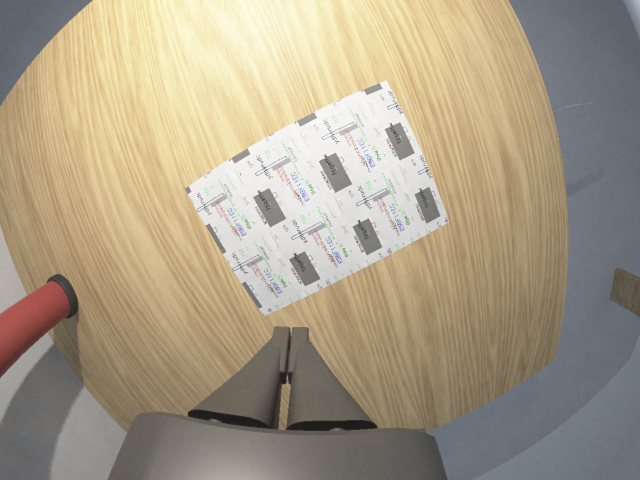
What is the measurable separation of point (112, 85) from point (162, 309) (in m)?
0.360

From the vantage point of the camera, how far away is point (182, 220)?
1.085ft

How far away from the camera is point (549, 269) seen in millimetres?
381

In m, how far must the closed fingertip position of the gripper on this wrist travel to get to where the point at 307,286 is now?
0.241

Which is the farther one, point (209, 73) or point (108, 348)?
point (108, 348)

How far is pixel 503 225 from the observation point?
1.156 feet

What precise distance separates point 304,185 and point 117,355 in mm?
489

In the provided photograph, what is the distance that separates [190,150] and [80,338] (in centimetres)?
47.8

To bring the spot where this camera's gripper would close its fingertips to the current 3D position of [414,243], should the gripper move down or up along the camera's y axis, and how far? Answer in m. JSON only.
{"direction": "up", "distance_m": 0.040}

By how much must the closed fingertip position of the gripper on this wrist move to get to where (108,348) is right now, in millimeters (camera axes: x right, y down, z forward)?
(-408, 172, 264)

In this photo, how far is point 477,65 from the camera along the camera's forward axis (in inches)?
11.27

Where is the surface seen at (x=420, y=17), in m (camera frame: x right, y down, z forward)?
(0.141, -0.312, 0.266)

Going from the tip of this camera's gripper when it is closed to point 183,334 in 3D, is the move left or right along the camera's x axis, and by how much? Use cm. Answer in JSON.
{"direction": "left", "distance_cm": 20.8}

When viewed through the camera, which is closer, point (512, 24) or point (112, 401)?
point (512, 24)

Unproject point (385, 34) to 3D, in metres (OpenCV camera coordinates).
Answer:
(0.087, -0.272, 0.275)

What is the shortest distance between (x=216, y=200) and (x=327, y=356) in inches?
11.24

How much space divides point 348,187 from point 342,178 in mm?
14

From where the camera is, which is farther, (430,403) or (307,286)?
(430,403)

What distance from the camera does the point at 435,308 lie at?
38.3 cm

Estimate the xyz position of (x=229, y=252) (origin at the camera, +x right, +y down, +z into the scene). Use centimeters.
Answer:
(-12.1, 1.7, 34.5)

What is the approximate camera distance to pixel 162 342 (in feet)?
1.255

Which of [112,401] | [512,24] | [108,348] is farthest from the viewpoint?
[112,401]

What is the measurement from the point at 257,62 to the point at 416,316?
42.4cm

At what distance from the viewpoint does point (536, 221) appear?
354 millimetres

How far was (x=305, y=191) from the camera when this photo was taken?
329mm

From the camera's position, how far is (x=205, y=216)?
0.331m

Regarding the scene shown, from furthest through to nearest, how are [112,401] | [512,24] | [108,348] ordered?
[112,401] → [108,348] → [512,24]
